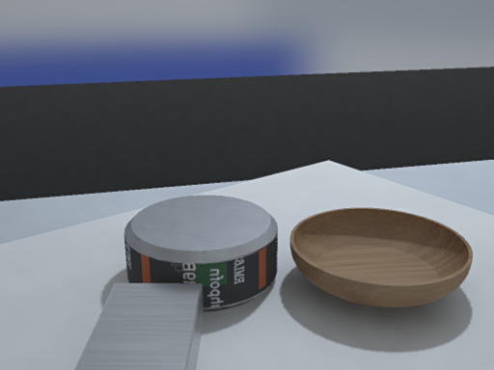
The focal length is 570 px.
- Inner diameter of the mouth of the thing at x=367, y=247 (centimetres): 9.3
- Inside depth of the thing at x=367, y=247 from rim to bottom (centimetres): 1.9
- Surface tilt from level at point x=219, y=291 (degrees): 90
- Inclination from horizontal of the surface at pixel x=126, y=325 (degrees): 0
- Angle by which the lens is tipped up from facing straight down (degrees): 70
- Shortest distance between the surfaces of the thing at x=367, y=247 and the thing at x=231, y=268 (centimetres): 0.7
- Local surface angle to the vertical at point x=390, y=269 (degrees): 90
